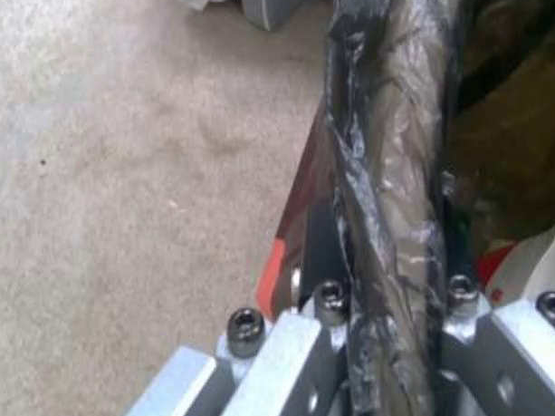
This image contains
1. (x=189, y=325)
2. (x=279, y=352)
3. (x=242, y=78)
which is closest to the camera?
(x=279, y=352)

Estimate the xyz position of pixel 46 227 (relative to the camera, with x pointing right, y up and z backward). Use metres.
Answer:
(-0.242, -0.014, -0.501)

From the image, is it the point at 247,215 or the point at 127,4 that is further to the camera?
the point at 127,4

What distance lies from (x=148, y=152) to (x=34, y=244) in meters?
0.14

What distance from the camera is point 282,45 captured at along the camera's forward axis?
24.99 inches

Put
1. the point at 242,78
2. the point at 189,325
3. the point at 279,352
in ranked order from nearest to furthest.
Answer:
the point at 279,352 < the point at 189,325 < the point at 242,78

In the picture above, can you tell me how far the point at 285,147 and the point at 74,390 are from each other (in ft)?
0.93

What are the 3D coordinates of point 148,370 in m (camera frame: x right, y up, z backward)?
(-0.113, -0.107, -0.416)

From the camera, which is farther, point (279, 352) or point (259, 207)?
point (259, 207)

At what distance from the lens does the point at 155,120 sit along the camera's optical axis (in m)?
0.57

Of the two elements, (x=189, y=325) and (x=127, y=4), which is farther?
(x=127, y=4)

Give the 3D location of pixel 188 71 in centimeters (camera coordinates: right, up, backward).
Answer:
(-11.9, 14.1, -61.5)

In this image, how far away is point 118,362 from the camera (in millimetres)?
421

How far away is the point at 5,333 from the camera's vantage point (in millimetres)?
444

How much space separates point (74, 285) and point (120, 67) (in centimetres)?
25.8

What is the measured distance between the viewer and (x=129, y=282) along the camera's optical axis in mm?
461

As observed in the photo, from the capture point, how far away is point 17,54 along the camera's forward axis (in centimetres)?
64.7

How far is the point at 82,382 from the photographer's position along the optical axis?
0.42m

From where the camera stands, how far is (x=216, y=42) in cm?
64.5

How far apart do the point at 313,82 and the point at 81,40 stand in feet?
1.11

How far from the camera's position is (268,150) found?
53.7 cm

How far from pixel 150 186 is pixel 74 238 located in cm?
8.5

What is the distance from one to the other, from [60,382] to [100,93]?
11.50 inches
